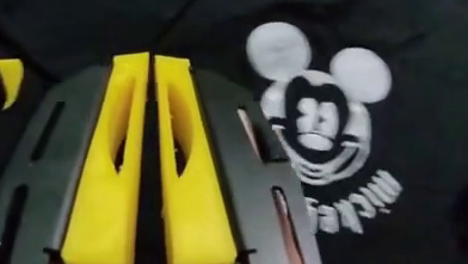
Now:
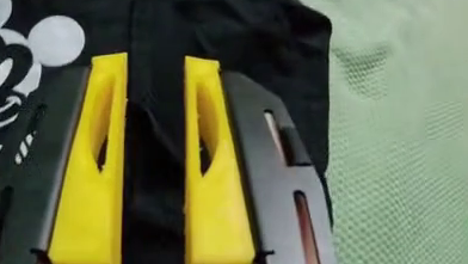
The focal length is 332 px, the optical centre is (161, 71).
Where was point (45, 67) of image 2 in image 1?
[365, 105]
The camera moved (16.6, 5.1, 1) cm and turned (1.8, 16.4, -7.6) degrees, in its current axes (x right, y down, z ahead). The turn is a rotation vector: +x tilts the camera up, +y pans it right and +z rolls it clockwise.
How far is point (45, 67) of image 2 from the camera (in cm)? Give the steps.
In image 1: (365, 105)
Lens distortion: too large to triangulate
Depth by eye ≈ 24.2 cm
